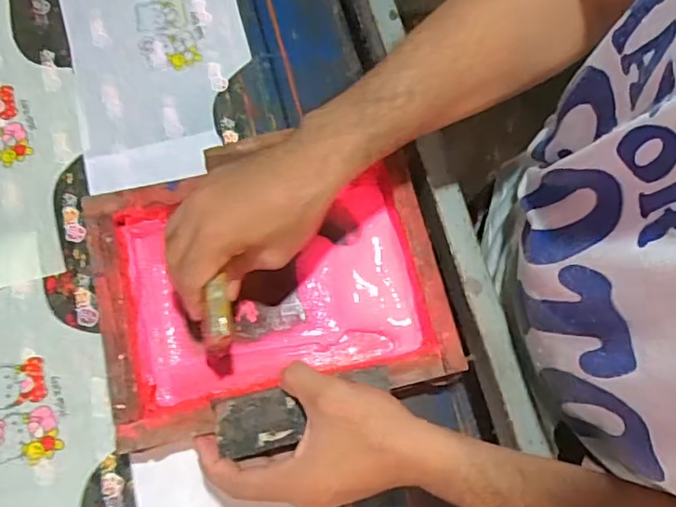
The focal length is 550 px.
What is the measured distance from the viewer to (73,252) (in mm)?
495

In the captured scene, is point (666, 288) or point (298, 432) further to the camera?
point (298, 432)

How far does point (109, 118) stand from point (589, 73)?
1.374 ft

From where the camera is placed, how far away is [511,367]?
47.1 cm

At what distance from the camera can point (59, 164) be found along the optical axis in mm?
516

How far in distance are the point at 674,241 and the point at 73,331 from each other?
0.442m

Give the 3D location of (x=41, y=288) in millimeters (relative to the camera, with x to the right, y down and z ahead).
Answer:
(-253, 30, 480)

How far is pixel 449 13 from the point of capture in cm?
37.0

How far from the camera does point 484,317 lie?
19.09 inches

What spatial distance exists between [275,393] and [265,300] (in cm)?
9.7

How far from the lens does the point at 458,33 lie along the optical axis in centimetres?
36.1

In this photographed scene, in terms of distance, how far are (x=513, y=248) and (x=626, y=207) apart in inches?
7.79

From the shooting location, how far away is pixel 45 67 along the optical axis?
1.793 ft

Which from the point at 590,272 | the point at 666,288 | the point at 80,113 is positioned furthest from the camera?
the point at 80,113

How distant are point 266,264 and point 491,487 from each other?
0.212 meters

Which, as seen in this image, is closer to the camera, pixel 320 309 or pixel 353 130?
pixel 353 130

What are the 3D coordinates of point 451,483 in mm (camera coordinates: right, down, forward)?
(74, 150, 358)

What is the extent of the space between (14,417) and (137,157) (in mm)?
240

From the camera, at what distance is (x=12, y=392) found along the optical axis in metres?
0.459

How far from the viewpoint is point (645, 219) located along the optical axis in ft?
0.904

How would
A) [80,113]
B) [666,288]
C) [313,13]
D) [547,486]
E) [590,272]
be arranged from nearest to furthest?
1. [666,288]
2. [590,272]
3. [547,486]
4. [80,113]
5. [313,13]

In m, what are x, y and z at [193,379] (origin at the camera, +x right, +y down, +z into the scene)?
(-0.118, 0.103, 0.457)
